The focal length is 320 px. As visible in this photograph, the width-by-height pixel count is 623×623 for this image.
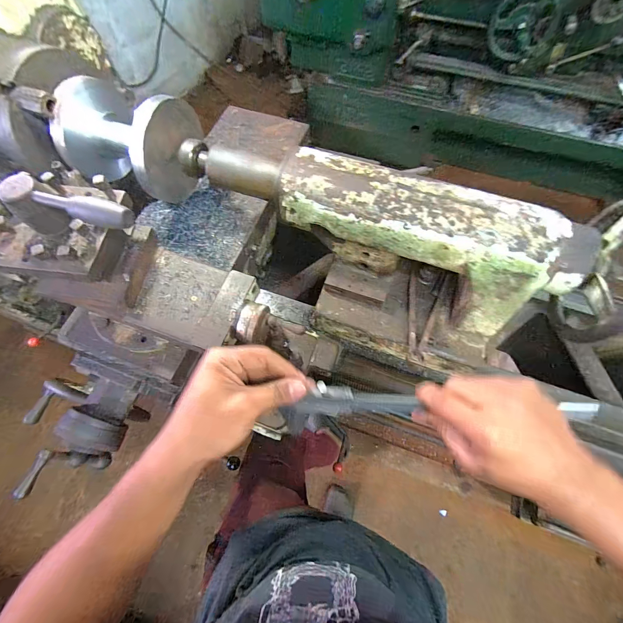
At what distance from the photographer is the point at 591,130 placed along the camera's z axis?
5.200 ft

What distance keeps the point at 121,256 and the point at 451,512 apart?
4.680 ft

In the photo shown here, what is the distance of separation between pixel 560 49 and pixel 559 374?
4.302 ft

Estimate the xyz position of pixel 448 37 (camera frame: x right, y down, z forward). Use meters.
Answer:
(0.589, -1.182, 1.379)

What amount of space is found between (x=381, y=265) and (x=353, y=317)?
0.346ft

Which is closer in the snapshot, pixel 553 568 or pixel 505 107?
pixel 553 568

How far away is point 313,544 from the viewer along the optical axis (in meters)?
0.510

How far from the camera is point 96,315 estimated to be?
549mm

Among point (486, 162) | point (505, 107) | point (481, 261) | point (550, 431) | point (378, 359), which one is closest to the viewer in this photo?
point (550, 431)

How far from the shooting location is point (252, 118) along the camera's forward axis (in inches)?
31.20

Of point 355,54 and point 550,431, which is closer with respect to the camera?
point 550,431

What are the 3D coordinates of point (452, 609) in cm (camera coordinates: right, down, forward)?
(53.3, 112.4, 120.6)

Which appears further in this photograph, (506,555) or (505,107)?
(505,107)

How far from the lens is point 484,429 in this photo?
24.2 cm

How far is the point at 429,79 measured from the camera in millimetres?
1561

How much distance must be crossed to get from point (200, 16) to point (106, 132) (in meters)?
2.175

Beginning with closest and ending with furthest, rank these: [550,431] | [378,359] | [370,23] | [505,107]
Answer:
[550,431] → [378,359] → [370,23] → [505,107]

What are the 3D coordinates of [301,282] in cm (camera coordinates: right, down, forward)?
(-2.4, -7.4, 81.1)

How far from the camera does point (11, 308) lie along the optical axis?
91.8 centimetres

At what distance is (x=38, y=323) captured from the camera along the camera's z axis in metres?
1.020

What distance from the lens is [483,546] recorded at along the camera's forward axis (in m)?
1.206

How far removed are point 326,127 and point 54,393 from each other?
5.905 feet

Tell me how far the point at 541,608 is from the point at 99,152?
1.900 meters
